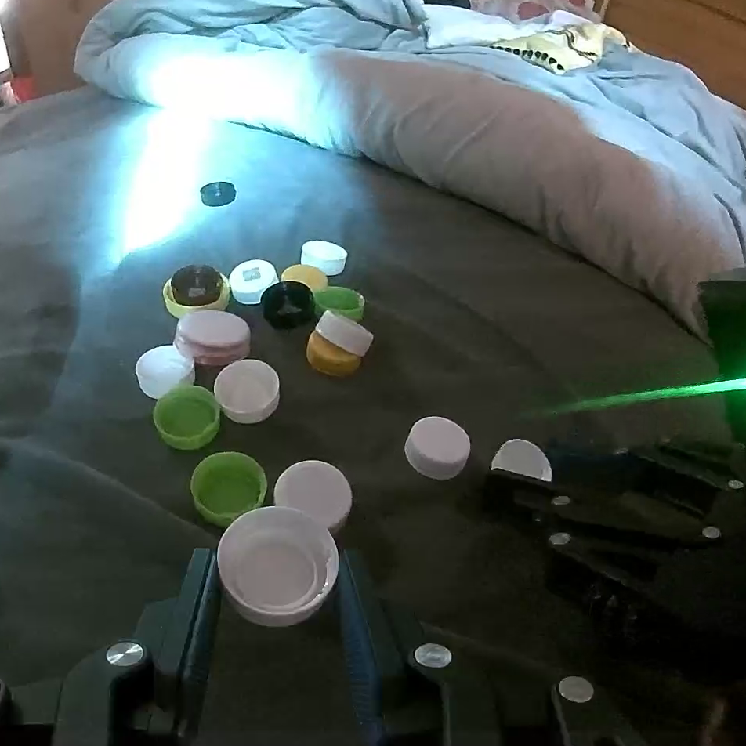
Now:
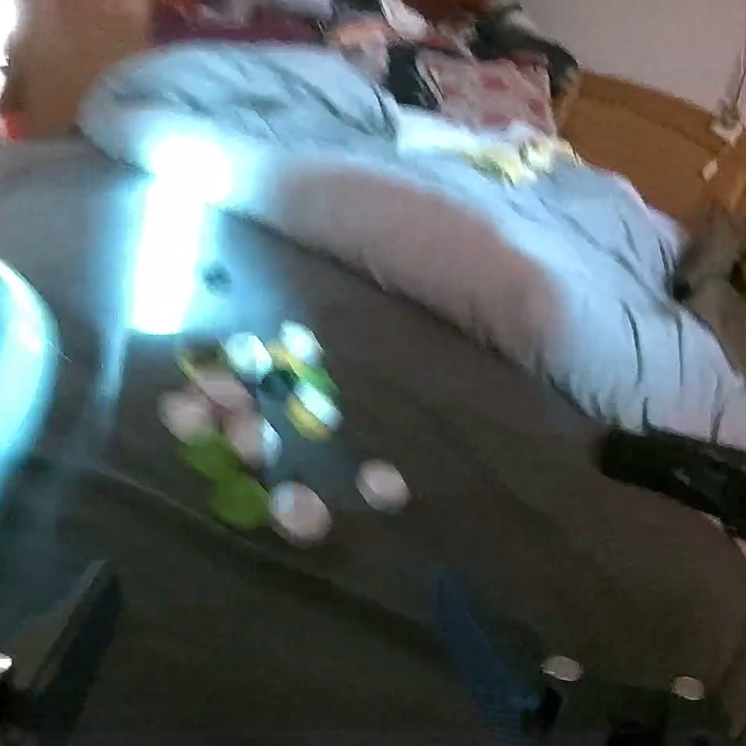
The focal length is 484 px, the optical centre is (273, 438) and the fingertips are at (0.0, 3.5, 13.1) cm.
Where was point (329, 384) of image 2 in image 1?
[354, 296]
